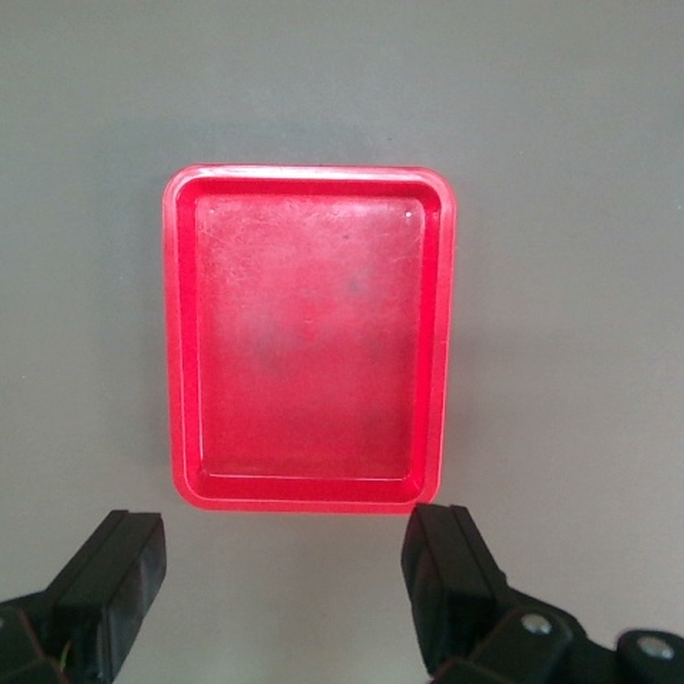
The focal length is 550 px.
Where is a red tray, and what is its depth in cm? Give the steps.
Location: (309, 274)
Edges: (305, 510), (309, 167)
Size in the image = sqrt((309 - 305)^2 + (510 - 167)^2) = 343 px
Actual size ≈ 33.1 cm
Depth = focal length * actual size / size in the image = 550 * 33.1 / 343 = 53.1 cm
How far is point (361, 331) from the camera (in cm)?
54.4
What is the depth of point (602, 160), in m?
0.510
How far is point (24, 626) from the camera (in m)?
0.109
